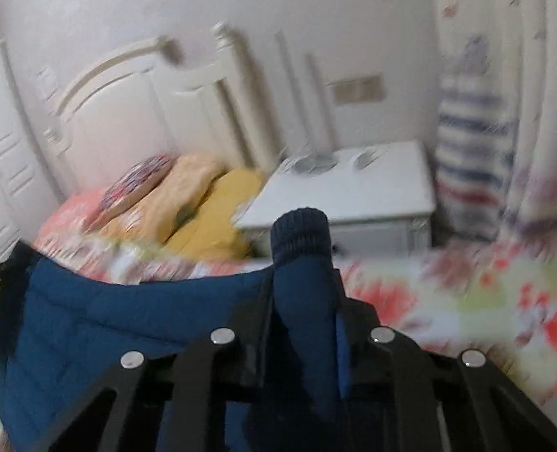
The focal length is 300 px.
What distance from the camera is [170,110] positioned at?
1.11 meters

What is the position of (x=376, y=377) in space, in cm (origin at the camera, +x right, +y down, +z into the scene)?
(2.5, 4.0, 6.9)

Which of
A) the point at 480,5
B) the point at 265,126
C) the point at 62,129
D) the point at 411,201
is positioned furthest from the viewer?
the point at 62,129

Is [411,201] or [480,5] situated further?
[411,201]

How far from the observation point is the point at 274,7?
783mm

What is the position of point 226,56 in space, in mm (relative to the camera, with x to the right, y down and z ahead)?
(-185, -562, 884)

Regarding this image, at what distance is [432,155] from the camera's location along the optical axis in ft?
2.99

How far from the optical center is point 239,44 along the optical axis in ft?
2.90

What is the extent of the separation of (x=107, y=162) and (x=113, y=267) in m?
1.15

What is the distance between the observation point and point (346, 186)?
81.1cm

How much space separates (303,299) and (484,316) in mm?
246

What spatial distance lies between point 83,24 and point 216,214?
122.0 cm

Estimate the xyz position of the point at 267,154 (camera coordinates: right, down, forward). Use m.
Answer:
(-0.043, -0.262, 1.082)

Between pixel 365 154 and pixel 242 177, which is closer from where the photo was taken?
pixel 365 154

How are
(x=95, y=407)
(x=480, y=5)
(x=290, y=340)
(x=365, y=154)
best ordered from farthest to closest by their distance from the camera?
(x=365, y=154) > (x=480, y=5) > (x=290, y=340) > (x=95, y=407)

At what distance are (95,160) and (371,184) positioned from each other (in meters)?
1.49

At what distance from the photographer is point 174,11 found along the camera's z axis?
2.869 ft

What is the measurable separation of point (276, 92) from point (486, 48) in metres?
0.71

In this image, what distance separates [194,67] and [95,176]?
3.263 feet

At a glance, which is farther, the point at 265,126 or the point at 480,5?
the point at 265,126

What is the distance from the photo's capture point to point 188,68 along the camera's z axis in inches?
39.85

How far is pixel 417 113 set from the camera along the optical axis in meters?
0.86

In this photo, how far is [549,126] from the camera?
0.630 feet
